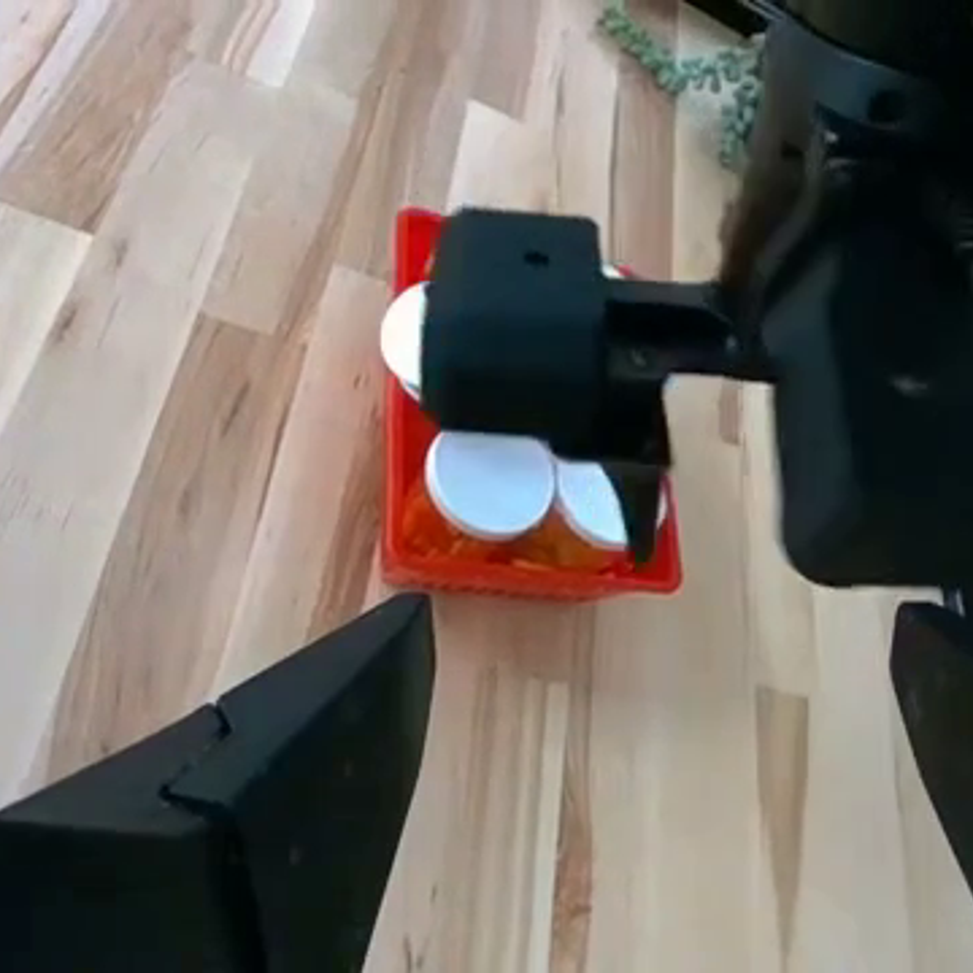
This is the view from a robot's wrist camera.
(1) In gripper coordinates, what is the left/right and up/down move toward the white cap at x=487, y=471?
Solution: left by 1.9 inches and down by 1.6 inches
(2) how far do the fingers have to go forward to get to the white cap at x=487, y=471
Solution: 7.4 inches
